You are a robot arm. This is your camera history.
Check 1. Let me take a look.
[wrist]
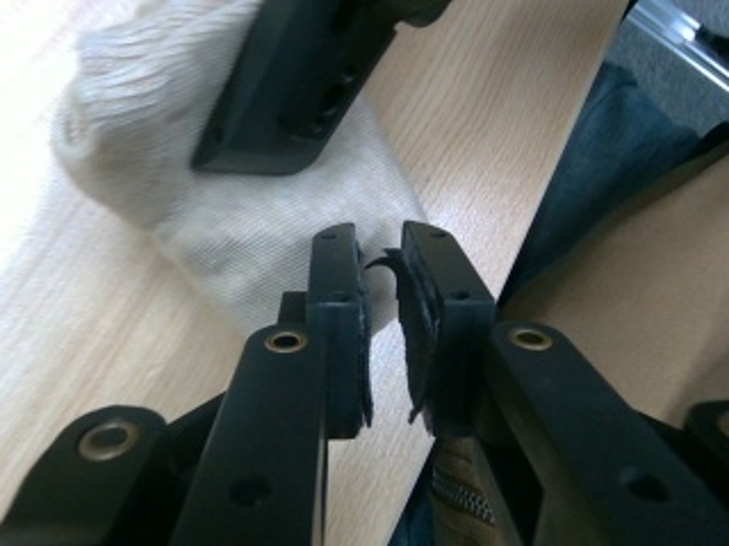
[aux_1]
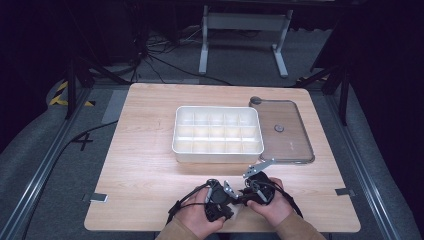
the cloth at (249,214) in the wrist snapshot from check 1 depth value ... 0.11 meters
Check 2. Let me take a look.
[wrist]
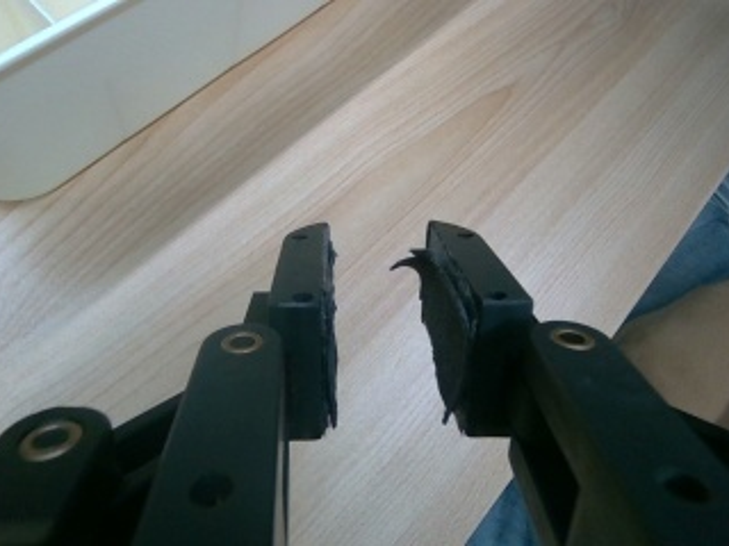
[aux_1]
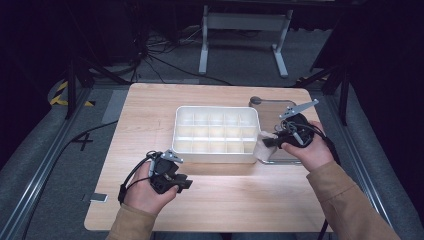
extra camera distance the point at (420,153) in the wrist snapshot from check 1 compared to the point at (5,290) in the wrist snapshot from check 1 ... 0.03 meters
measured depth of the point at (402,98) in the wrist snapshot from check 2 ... 0.24 meters
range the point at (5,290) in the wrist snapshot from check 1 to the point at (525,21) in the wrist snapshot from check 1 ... 0.17 meters
